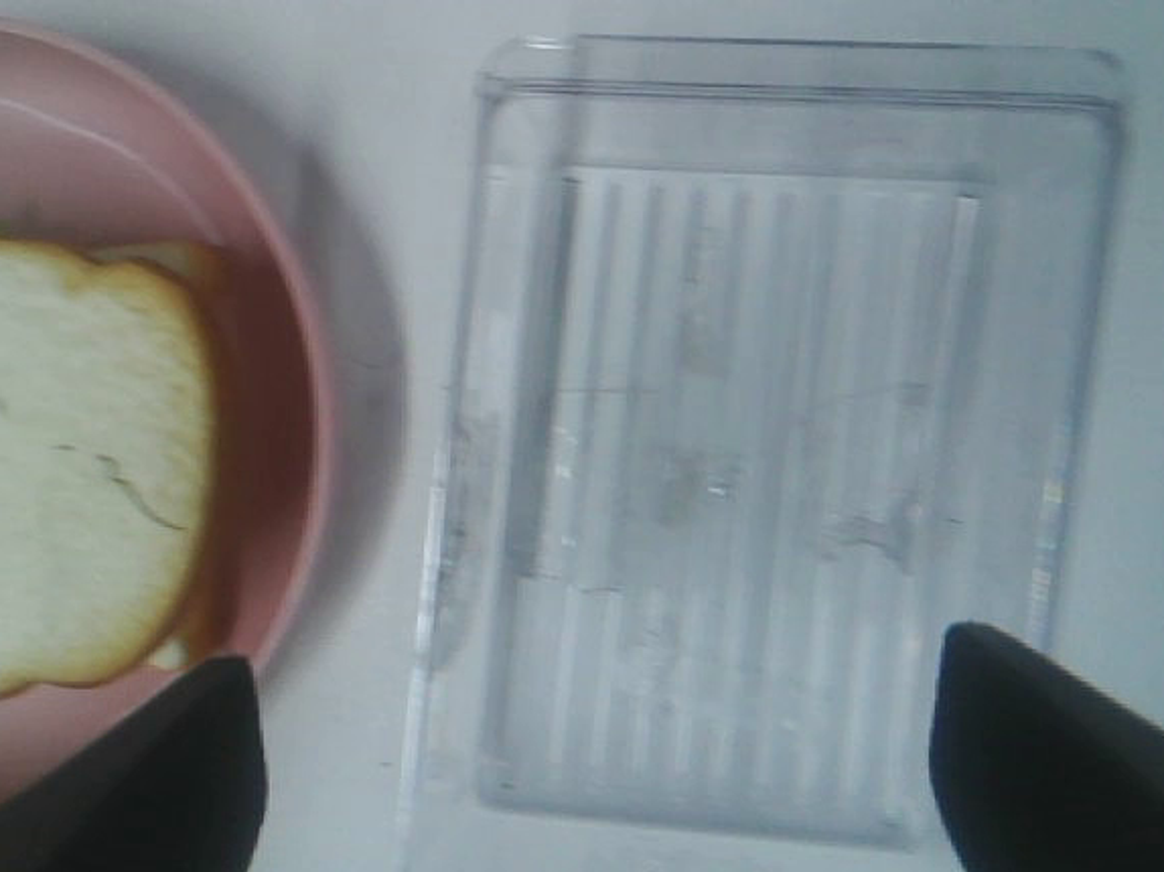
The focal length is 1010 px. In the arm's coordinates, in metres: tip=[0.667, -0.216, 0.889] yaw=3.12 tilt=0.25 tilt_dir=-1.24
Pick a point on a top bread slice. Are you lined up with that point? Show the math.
Top bread slice: at (51, 457)
Spot straight below the gripper: (615, 495)
Offset right in the picture: about -0.123 m
Offset up in the picture: about 0.014 m
Picture right, in the arm's axes = (cos(yaw), sin(yaw)) = (cos(3.12), sin(3.12)) = (-1.000, 0.022)
Picture up, in the arm's axes = (-sin(yaw), cos(yaw)) = (-0.022, -1.000)
Move = offset right * picture right + offset up * picture up = -0.123 * (-1.000, 0.022) + 0.014 * (-0.022, -1.000) = (0.123, -0.017) m
New position = tip + move = (0.667, -0.216) + (0.123, -0.017) = (0.790, -0.233) m
Distance to move = sqrt(0.123^2 + (-0.017)^2) = 0.124 m
Lined up (within 0.02 m)? 0.124 >= 0.02, so no
